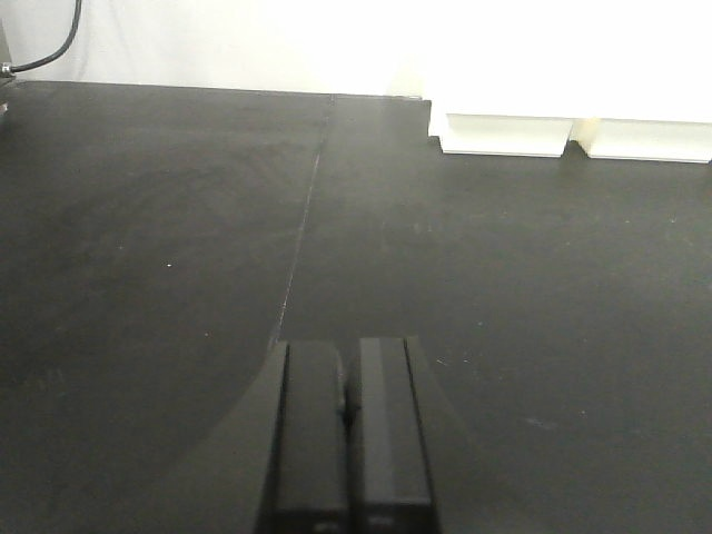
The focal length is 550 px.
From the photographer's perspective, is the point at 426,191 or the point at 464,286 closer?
the point at 464,286

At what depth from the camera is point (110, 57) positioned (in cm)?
78.0

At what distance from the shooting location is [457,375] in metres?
0.325

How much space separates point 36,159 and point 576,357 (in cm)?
54.0

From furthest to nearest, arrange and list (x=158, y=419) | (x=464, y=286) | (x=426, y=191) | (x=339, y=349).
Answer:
(x=426, y=191) → (x=464, y=286) → (x=339, y=349) → (x=158, y=419)

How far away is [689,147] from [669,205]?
11.8 cm

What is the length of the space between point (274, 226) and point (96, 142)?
27.5 centimetres

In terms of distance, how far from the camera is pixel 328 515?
71 millimetres

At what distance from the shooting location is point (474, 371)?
0.329m

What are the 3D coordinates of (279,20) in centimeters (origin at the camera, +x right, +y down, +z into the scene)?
(-8.5, -30.1, 74.2)

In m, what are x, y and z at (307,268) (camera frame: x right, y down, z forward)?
(-0.027, 0.019, 0.415)

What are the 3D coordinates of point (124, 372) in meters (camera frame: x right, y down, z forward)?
(-0.128, 0.075, 0.322)

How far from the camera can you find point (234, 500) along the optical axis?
0.215ft

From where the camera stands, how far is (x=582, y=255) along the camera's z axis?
0.439 m

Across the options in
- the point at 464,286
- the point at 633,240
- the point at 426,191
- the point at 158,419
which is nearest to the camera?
the point at 158,419

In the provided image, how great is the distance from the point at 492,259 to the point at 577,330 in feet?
0.294

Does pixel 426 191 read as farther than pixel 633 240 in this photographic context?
Yes

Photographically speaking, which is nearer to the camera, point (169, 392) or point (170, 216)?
point (169, 392)

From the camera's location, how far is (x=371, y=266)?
16.52 inches

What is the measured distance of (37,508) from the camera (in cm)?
25.0

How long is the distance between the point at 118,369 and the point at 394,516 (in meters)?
0.291

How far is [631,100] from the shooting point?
0.553 meters

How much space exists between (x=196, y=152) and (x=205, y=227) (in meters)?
0.163
